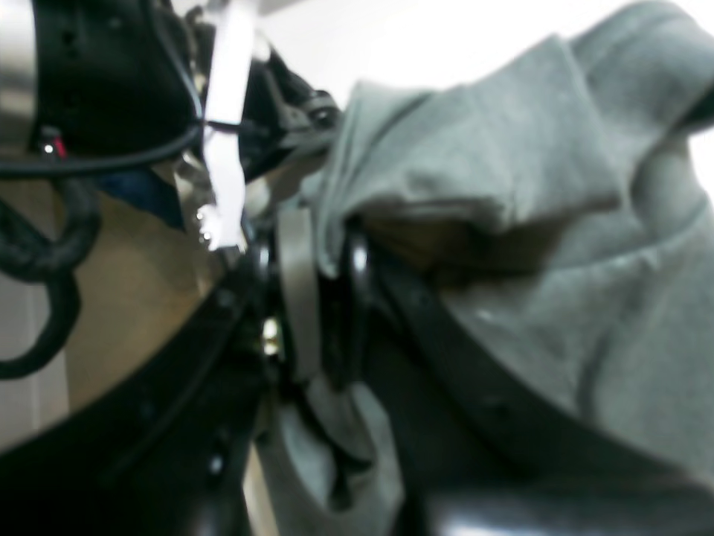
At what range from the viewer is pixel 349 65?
24.6 centimetres

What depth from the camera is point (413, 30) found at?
237 millimetres

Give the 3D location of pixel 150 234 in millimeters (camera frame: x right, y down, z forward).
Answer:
(-684, -110, 1297)

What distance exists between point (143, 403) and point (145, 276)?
137.9 cm

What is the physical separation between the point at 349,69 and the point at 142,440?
0.795 ft

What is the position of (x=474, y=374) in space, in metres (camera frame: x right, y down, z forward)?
(0.018, 0.016, 0.064)

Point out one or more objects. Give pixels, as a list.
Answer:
- shirt [592,246]

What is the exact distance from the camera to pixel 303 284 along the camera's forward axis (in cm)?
9.2

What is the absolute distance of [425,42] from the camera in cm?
23.3

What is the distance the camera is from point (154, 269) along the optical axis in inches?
49.72

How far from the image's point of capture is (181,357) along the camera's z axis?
6.5 centimetres

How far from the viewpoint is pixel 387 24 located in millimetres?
243

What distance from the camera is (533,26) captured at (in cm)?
21.5

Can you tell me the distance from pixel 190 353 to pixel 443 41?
0.747 ft
